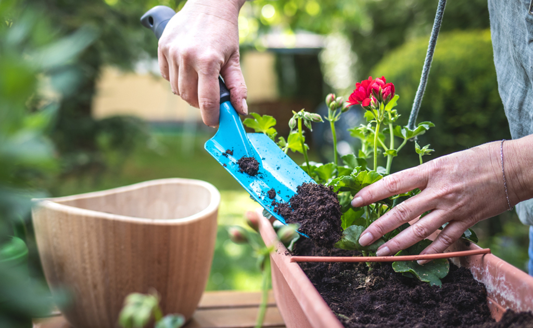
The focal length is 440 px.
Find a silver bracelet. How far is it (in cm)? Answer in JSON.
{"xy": [504, 175], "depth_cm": 35.8}
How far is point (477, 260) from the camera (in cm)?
38.5
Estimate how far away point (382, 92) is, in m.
0.401
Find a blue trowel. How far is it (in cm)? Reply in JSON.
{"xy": [243, 143], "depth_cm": 47.9}
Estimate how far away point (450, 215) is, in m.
0.370
